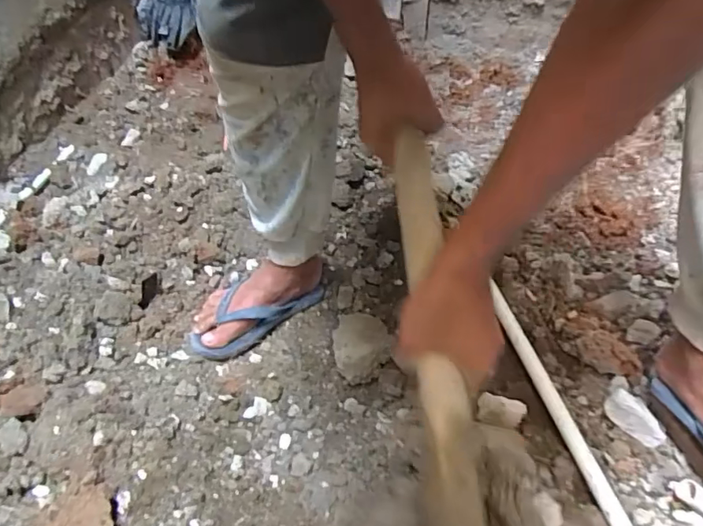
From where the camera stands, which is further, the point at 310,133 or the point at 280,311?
the point at 280,311

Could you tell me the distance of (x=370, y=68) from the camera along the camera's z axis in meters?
0.501

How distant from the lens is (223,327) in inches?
32.81

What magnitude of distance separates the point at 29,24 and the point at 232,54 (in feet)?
2.748

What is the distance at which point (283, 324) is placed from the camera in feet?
2.869

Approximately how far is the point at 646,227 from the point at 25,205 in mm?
1254

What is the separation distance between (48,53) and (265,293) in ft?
2.645

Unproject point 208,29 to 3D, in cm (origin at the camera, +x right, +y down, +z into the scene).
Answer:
(-14.2, -23.3, 51.5)

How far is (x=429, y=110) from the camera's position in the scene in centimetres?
52.9

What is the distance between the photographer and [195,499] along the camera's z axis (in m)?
0.650

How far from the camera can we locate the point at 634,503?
2.129 ft

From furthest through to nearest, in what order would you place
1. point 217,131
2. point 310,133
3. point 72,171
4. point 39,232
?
point 217,131 > point 72,171 > point 39,232 > point 310,133

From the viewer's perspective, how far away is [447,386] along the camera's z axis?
417 mm

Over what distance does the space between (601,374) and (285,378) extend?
0.479 metres

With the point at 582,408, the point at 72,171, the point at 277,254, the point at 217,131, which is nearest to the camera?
the point at 582,408

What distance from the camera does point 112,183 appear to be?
1.037m

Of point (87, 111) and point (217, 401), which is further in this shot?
point (87, 111)

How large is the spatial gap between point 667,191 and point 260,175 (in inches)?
32.33

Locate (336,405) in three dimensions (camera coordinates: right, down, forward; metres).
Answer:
(-0.023, 0.218, 0.791)

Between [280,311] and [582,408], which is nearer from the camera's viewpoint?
[582,408]

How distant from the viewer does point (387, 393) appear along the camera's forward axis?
32.15 inches

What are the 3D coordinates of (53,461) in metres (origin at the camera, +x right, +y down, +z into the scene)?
(-0.385, 0.257, 0.668)

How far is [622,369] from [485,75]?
958mm
